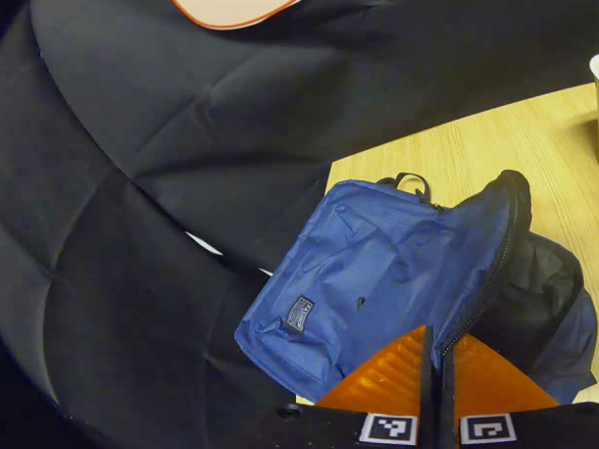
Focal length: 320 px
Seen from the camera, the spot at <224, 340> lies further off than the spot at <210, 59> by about 22.4cm.
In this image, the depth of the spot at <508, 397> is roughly 6.9cm.
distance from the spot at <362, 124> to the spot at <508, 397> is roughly 61.0cm
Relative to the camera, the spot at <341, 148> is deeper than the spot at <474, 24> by 35.0cm.
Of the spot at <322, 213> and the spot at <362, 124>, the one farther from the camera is the spot at <362, 124>.
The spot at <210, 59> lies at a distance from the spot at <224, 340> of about 64.1cm.
